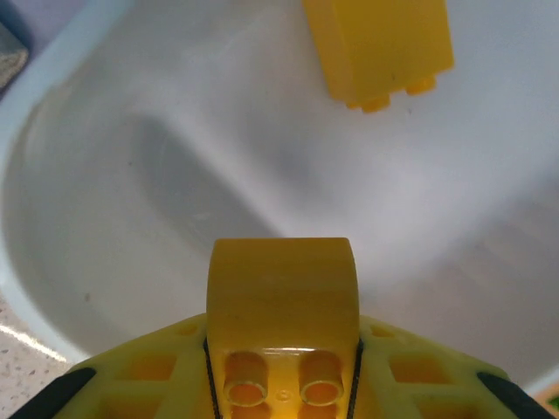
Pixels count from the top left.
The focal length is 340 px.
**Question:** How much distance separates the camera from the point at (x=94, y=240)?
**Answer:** approximately 108 millimetres

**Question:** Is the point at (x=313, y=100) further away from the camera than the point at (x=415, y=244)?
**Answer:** no

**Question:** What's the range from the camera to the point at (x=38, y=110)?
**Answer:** approximately 65 millimetres

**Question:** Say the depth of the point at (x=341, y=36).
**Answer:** approximately 96 millimetres

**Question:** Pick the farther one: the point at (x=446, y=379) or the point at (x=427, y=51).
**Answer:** the point at (x=427, y=51)

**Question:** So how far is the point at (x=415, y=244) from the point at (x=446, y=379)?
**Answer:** approximately 102 millimetres

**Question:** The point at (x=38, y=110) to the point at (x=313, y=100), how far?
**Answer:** approximately 91 millimetres

